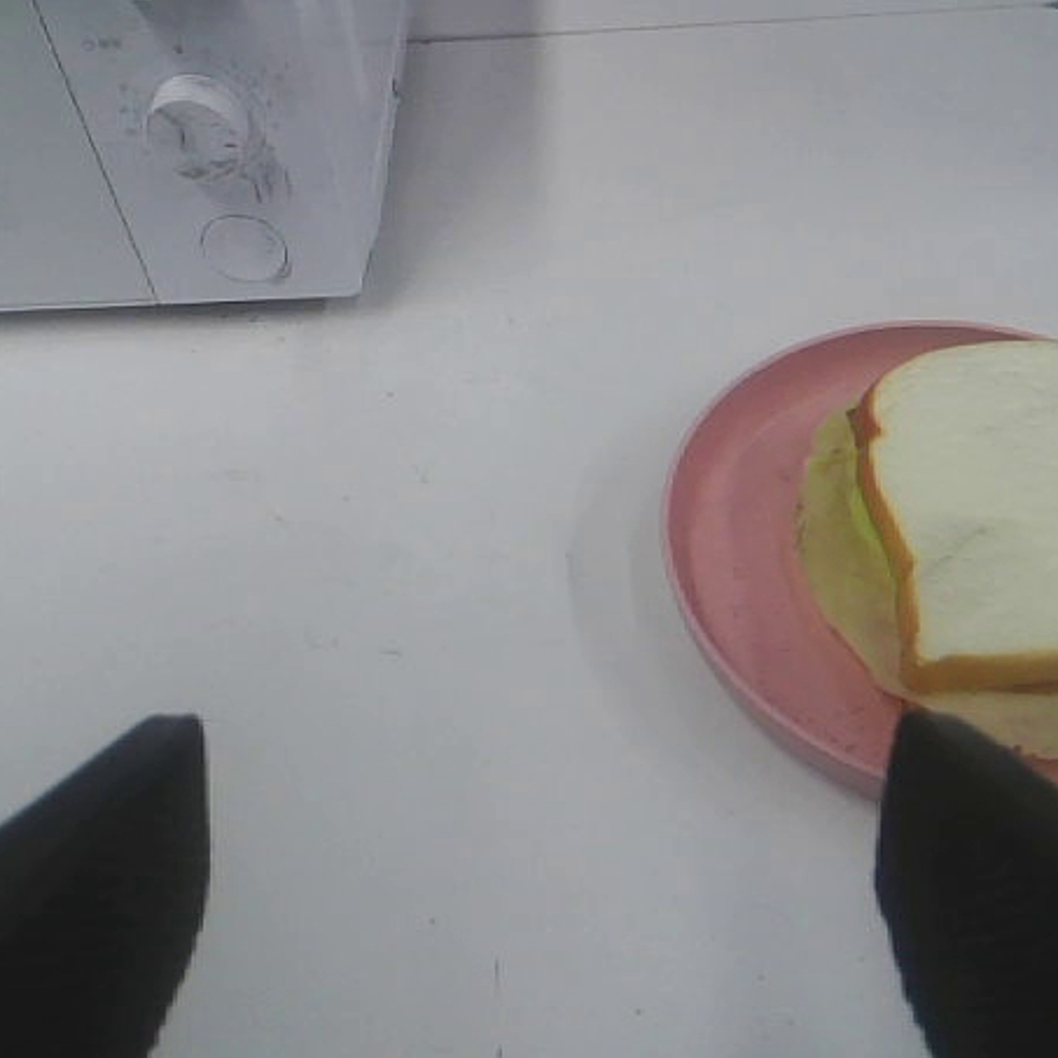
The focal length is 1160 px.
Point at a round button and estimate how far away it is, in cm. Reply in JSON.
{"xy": [244, 246], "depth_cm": 49.8}
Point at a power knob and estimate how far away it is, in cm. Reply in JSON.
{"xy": [202, 129], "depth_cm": 43.6}
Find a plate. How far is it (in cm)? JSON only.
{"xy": [741, 587], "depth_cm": 42.1}
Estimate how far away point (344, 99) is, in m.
0.487
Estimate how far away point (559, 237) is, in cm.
56.8
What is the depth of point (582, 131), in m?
0.624
